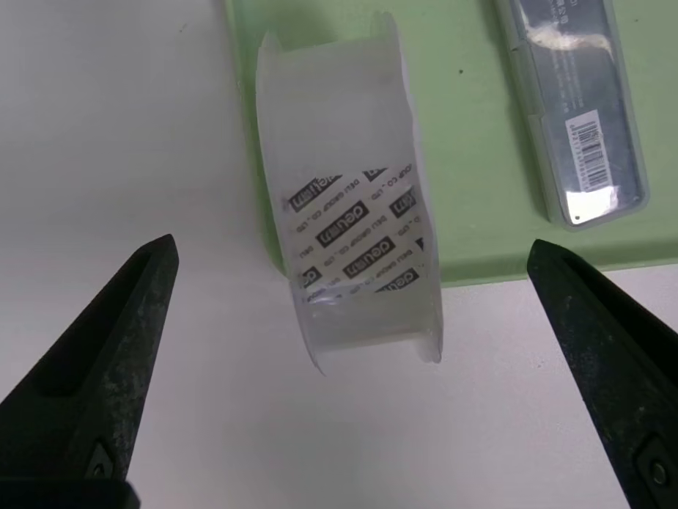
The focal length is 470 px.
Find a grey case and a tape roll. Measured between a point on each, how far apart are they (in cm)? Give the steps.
Grey case: pixel (580, 125), depth ≈ 17.8 cm
Tape roll: pixel (353, 228), depth ≈ 10.9 cm
Offset across the image ≈ 10.3 cm
Depth offset = 17.8 − 10.9 = 6.9 cm
Distance = √(offset across the image² + depth offset²) = √(10.3² + 6.9²) = 12.4 cm
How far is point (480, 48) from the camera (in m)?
0.18
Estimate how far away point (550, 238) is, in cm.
20.4
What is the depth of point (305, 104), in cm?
10.7
